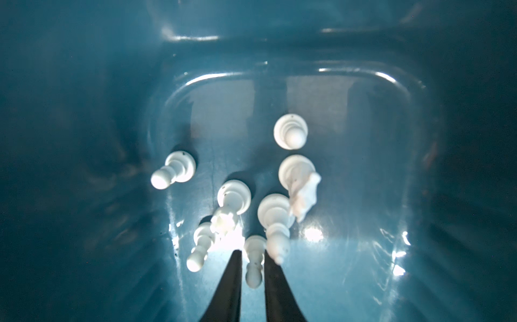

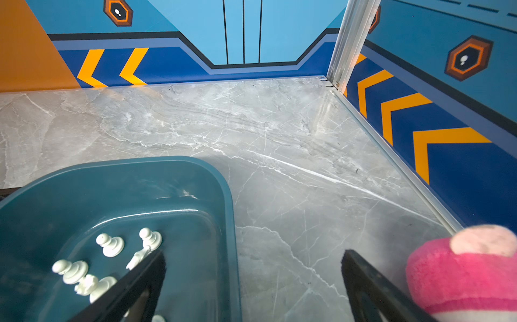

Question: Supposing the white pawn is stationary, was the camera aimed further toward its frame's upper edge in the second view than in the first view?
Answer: yes

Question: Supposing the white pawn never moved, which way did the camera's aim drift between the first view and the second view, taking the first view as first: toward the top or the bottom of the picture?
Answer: the top

